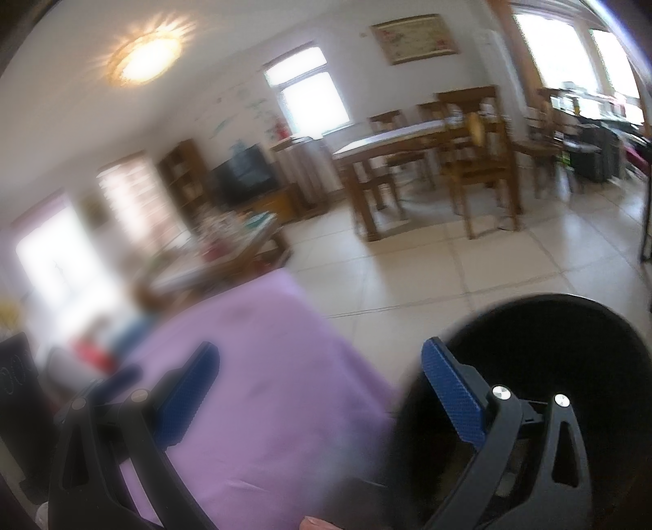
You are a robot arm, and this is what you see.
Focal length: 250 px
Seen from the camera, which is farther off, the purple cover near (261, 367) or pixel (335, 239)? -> pixel (335, 239)
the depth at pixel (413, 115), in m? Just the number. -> 2.51
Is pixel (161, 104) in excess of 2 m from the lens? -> Yes
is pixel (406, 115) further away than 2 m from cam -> Yes
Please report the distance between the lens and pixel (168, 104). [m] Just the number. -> 2.84
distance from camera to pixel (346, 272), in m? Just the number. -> 1.80
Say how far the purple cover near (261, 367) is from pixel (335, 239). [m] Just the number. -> 2.10
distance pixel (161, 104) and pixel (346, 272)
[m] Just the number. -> 3.86
